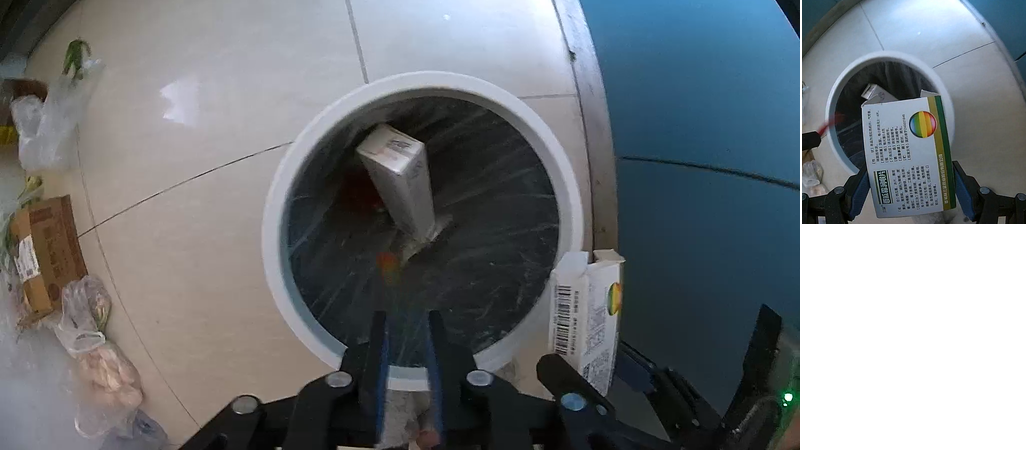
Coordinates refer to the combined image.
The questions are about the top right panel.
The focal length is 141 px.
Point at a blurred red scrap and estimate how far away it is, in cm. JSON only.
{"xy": [831, 122], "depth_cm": 24.4}
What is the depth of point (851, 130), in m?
0.28
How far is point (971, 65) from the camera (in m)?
0.37
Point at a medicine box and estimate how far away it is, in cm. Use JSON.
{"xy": [909, 154], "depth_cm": 9.2}
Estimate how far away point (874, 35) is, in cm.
44.9
